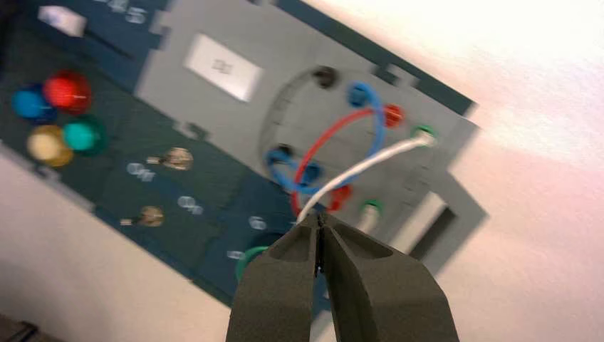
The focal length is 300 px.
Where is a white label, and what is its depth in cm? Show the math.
Position in the image: (212, 60)
Opposite edges: (191, 48), (255, 87)
Span in the image = sqrt((255 - 191)**2 + (87 - 48)**2) = 75 px
True span ~ 5.1 cm
Distance = focal length * true span / span in the image = 300 * 5.1 / 75 = 20.4 cm
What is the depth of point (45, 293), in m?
0.389
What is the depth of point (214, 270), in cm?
23.1
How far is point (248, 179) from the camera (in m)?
0.208
